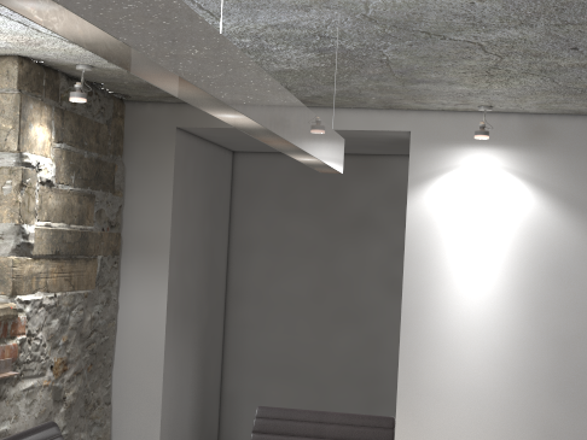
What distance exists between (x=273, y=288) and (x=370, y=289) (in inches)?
25.7

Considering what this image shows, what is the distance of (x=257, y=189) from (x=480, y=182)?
6.62ft

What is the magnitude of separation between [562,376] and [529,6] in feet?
9.12

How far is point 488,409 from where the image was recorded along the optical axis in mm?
5582

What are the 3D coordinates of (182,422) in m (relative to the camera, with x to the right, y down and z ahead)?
(-0.66, 1.21, 6.34)

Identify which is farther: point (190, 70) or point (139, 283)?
point (139, 283)

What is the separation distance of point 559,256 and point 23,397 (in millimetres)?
2767

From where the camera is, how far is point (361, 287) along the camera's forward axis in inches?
279

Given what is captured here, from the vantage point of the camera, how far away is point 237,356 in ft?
23.7

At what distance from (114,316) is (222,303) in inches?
55.5

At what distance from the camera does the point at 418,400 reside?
565 cm

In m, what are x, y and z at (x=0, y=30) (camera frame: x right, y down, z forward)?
(-1.12, -0.72, 4.12)

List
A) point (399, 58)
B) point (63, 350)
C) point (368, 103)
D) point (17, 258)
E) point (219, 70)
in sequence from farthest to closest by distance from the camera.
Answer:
point (368, 103) → point (63, 350) → point (17, 258) → point (399, 58) → point (219, 70)

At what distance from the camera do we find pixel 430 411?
5.64 meters

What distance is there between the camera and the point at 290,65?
4.54m

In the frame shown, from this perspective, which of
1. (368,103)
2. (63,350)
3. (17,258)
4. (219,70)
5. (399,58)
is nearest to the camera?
(219,70)

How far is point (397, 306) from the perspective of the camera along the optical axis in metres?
7.05

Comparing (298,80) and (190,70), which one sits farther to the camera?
(298,80)

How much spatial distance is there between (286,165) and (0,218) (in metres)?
2.85

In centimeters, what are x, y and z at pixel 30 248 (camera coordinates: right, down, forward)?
(-117, 13, 478)

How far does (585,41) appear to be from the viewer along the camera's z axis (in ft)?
12.2

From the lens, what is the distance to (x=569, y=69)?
168 inches

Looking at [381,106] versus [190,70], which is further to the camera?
[381,106]
